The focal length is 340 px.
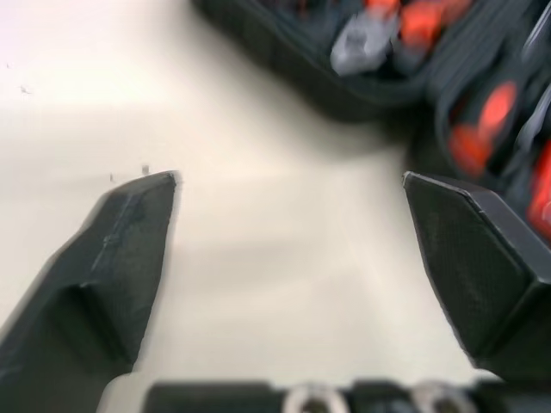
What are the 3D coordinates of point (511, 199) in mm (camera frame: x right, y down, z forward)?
(110, -3, 156)

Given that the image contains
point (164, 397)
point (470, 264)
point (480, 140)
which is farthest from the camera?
point (480, 140)

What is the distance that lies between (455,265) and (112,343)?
72 millimetres

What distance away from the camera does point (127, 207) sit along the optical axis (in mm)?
67

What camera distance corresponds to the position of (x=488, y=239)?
63 millimetres

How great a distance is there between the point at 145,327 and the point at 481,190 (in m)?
0.08

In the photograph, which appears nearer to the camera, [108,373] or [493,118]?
[108,373]

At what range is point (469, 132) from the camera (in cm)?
16.4

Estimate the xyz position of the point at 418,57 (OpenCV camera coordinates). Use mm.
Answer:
(71, -73, 166)

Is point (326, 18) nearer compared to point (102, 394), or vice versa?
point (102, 394)

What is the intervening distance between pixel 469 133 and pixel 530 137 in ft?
0.11

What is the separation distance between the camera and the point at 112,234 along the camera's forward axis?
0.06 m

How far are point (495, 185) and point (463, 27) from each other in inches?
3.30

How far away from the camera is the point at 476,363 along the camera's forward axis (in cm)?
6.8

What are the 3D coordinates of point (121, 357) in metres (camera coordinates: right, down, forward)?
(-0.030, 0.029, 0.065)

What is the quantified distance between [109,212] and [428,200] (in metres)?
0.07

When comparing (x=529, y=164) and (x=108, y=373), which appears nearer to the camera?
(x=108, y=373)

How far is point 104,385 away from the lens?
0.206 feet

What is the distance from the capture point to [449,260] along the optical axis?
7.5 cm

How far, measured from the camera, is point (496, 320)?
62 mm

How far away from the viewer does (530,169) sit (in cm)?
16.4

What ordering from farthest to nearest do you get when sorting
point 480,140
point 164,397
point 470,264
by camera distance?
point 480,140
point 470,264
point 164,397
